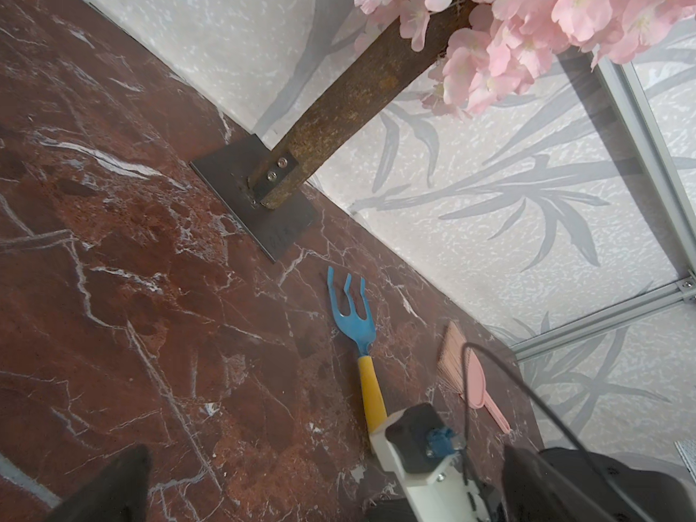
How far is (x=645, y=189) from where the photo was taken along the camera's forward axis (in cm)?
64.4

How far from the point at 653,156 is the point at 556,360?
50.9 centimetres

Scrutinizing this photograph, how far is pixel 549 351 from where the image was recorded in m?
0.926

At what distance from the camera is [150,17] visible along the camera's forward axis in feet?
1.434

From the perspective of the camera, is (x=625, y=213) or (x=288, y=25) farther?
(x=625, y=213)

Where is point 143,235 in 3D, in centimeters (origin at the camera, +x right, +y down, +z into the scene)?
(-18.3, -2.1, 30.9)

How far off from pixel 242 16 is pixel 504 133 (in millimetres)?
406

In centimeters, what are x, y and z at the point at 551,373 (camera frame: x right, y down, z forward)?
(48.5, 25.3, 89.9)

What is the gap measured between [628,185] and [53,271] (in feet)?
2.613

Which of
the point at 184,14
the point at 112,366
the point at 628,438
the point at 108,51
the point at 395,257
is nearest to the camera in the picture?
the point at 112,366

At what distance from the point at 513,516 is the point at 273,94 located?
527 mm

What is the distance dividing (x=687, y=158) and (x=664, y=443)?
48.4cm

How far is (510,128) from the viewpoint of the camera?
0.567 meters

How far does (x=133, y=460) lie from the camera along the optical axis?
8.6cm

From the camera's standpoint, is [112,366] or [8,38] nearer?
[112,366]

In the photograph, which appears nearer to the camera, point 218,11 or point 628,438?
point 218,11

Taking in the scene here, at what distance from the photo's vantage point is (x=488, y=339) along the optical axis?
0.815 m

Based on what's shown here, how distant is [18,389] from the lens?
0.663 feet

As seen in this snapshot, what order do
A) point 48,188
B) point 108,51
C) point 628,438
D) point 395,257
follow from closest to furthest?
point 48,188, point 108,51, point 395,257, point 628,438

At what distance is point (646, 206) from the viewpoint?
0.668 metres

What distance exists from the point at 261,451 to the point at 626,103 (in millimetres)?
593

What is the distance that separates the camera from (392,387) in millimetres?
481

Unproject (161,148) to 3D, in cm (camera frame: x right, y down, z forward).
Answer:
(-20.0, -11.2, 37.2)
